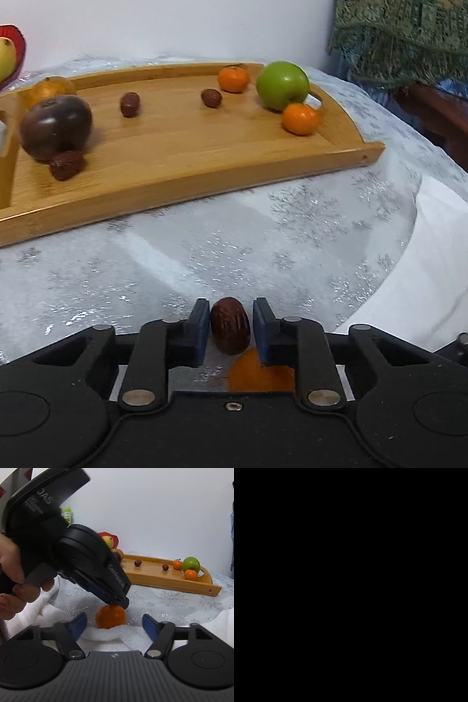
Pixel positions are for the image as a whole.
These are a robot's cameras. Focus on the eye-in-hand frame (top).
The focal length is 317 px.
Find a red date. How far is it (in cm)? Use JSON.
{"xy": [230, 330], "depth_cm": 14.3}
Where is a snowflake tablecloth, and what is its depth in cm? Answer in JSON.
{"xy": [277, 233], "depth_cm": 22.0}
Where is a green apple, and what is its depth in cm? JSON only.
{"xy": [282, 85], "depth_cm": 30.8}
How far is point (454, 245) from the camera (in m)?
0.241
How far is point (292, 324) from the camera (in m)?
0.102
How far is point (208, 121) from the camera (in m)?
0.302
